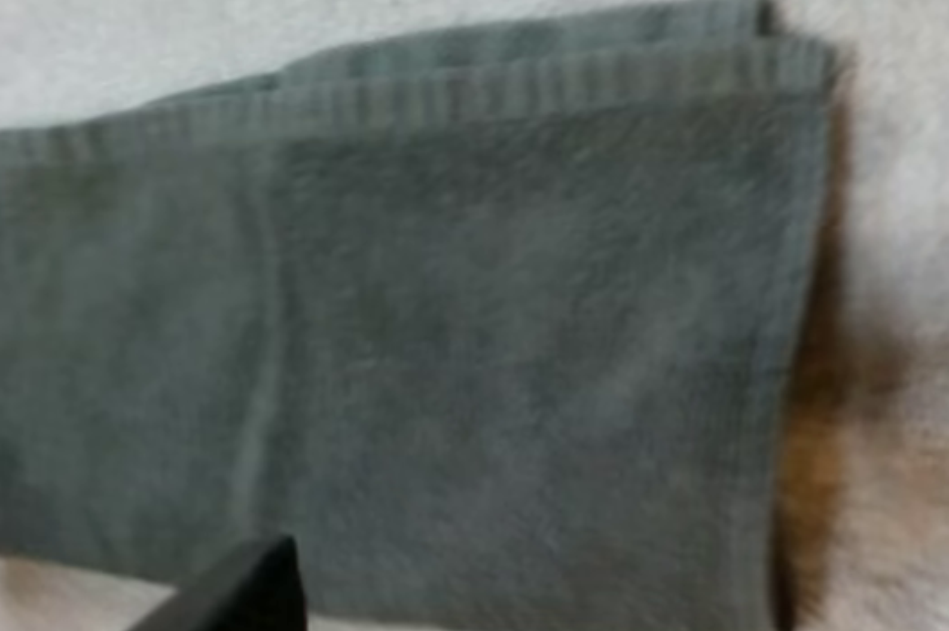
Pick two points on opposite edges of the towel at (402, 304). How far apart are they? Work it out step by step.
Real size ≈ 15.5 cm
Edges: (393, 621), (411, 37)
Size in the image = √((411 − 393)² + (621 − 37)²) = 584 px
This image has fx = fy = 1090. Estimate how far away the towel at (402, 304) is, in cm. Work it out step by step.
Distance = focal length × real size / size in the image = 1090 × 15.5 / 584 = 28.9 cm
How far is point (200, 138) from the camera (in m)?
0.337
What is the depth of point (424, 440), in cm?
28.5
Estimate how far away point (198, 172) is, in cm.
33.7
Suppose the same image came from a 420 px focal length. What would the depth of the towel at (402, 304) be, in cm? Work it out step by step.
Distance = focal length × real size / size in the image = 420 × 15.5 / 584 = 11.1 cm
